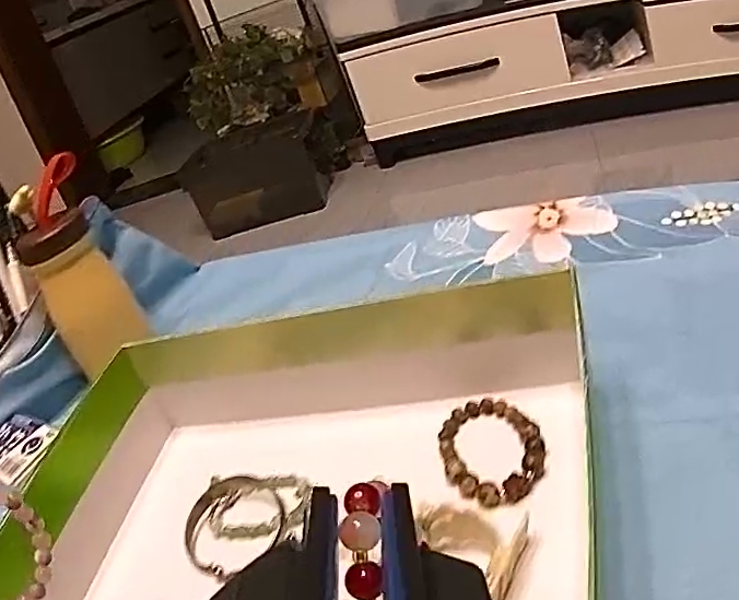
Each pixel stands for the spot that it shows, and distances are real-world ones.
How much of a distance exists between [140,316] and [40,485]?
21.8cm

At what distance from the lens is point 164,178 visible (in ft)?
8.876

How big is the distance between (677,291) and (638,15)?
1.542 metres

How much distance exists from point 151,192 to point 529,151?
161.2cm

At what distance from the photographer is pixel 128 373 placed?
39.8cm

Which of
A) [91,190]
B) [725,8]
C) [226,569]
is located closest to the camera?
[226,569]

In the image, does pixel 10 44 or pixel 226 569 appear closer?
pixel 226 569

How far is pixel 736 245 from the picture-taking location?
40.3 cm

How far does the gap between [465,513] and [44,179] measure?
39.8 centimetres

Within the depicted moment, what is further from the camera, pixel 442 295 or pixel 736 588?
pixel 442 295

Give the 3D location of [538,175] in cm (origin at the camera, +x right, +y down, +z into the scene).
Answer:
(42.1, -31.3, 162.9)

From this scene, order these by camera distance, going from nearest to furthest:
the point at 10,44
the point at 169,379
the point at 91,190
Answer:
the point at 169,379 < the point at 10,44 < the point at 91,190

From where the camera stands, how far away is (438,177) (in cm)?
180.6

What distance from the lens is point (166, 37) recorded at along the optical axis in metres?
3.641

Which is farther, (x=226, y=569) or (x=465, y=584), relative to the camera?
(x=226, y=569)

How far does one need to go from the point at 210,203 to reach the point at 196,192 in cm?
5.5

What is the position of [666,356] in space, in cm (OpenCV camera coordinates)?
(16.3, 3.0, 34.3)

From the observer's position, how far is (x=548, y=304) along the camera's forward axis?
0.324 m

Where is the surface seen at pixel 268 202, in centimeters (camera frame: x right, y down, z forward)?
(-28.8, -27.9, 190.1)

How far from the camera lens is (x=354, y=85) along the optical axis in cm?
183.0

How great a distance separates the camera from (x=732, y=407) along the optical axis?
0.976ft

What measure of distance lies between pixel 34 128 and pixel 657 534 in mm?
2795

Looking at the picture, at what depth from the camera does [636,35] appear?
1664 mm
